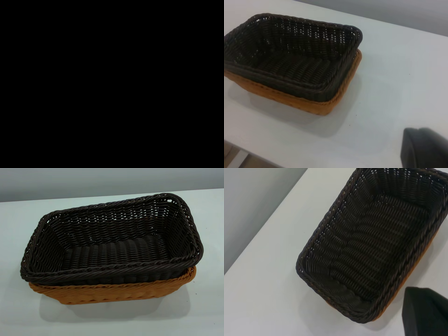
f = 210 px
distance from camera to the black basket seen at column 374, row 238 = 20.5 inches.
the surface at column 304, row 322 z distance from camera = 20.1 inches.
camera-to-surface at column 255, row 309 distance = 22.4 inches.
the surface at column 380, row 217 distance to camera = 21.2 inches.
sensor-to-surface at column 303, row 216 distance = 25.6 inches.
